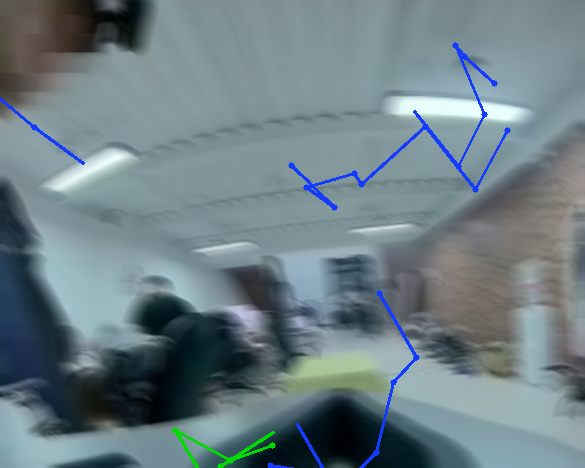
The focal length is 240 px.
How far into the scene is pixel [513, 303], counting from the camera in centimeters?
~208 cm.

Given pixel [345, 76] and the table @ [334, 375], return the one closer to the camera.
The table @ [334, 375].

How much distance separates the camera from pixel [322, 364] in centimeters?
~157 cm.

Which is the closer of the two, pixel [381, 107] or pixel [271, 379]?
Pixel [381, 107].

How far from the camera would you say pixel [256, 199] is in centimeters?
~378 cm.

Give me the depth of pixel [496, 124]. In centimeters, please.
~192 cm.

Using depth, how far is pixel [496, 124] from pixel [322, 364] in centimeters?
~293 cm.

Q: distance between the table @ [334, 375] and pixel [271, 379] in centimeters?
~253 cm.

